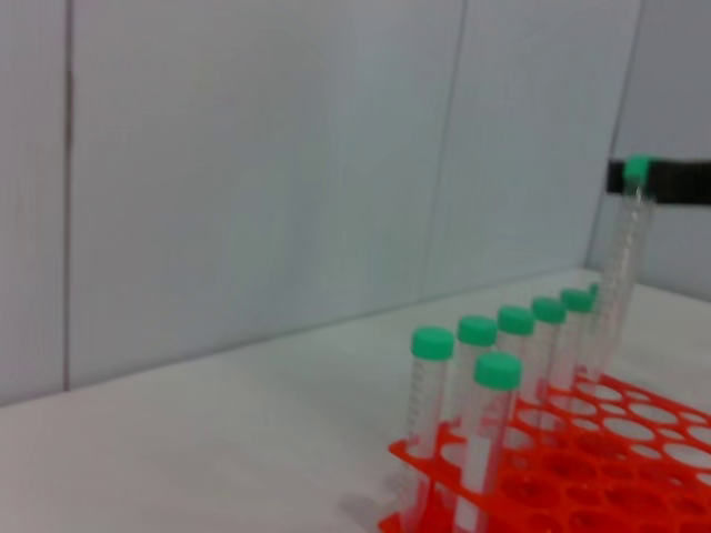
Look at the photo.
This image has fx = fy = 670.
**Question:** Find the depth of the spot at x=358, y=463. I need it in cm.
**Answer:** roughly 44.0 cm

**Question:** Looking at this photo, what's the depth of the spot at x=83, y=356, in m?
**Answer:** roughly 0.508 m

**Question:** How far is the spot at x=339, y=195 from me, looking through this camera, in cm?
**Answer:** roughly 63.4 cm

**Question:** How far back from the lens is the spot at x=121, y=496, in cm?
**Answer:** roughly 38.2 cm

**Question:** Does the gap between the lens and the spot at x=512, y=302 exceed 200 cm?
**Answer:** no

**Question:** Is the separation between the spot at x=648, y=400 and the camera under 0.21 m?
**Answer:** no

